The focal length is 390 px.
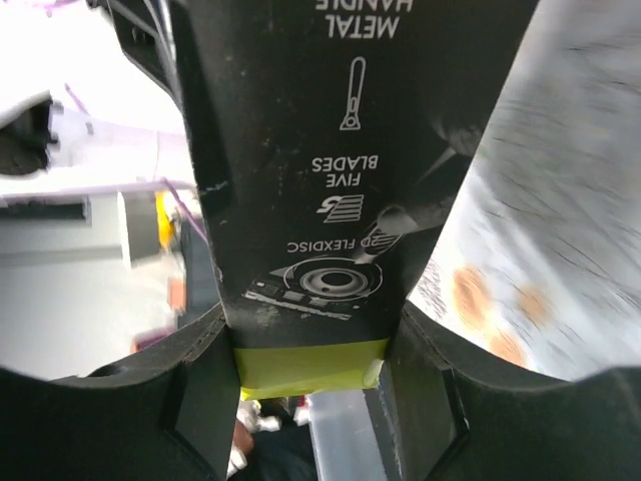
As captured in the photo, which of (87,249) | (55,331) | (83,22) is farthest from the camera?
(87,249)

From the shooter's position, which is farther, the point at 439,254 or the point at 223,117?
the point at 439,254

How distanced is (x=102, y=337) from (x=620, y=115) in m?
3.050

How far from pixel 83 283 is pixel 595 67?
336.1cm

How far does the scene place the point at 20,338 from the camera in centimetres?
261.0

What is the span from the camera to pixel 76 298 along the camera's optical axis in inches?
111.47

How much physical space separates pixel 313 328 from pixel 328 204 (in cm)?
4.6

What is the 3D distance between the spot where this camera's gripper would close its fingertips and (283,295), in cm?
4.8

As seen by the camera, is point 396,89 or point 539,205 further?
point 539,205

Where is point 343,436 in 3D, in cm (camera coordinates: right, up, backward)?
(3.2, -27.5, -56.2)

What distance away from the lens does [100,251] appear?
311.0 cm

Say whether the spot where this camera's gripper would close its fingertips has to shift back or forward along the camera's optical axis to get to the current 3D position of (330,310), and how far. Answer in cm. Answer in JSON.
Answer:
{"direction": "back", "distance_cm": 3.9}

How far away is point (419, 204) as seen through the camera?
87 mm

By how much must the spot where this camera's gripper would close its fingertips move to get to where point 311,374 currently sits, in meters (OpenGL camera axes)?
(-0.002, -0.025, 0.016)

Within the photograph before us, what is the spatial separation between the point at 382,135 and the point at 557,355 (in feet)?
0.501

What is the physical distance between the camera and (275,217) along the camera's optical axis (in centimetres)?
8.4

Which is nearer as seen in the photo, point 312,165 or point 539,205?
point 312,165

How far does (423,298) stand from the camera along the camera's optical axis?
293 mm

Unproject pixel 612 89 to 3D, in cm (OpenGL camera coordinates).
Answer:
(10.5, 5.6, -14.0)

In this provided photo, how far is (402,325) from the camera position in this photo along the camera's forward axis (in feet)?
0.383

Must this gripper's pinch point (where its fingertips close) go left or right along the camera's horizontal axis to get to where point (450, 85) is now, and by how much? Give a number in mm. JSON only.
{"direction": "right", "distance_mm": 24}

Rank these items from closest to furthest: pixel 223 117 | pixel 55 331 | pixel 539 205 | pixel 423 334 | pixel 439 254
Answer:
pixel 223 117
pixel 423 334
pixel 539 205
pixel 439 254
pixel 55 331

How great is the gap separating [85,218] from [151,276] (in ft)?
6.621

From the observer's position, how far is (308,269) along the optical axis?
3.81 inches

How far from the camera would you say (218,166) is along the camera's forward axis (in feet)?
0.239

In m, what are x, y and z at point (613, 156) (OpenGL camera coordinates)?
(0.106, 0.032, -0.141)

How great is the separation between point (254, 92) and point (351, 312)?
6.8 cm
